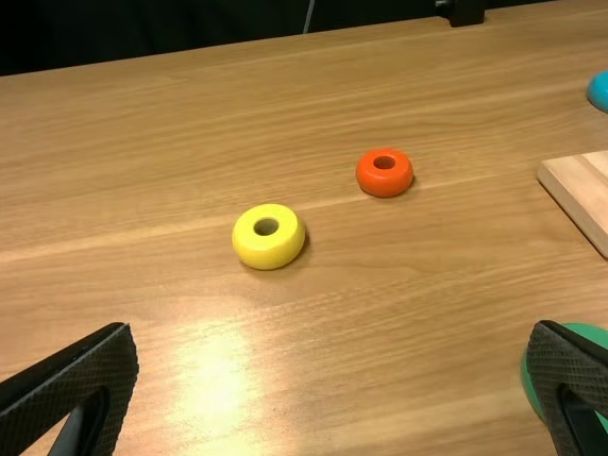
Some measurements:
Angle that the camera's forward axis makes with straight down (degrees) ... 45
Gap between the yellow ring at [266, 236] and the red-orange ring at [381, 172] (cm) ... 5.9
